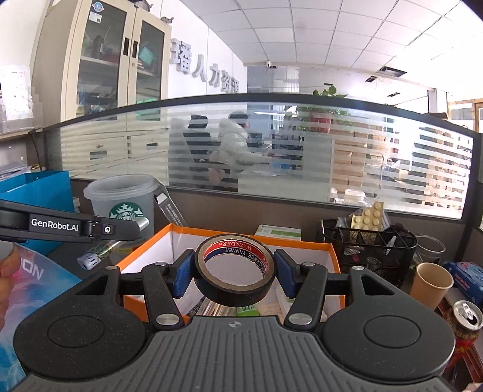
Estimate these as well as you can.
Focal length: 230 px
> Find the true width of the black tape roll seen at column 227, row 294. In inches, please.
About 1.7 in
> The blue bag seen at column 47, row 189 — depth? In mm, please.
About 436 mm
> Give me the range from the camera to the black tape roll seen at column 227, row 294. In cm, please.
About 10.8 cm
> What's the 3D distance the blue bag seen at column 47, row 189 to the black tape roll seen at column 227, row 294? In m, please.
About 0.580 m
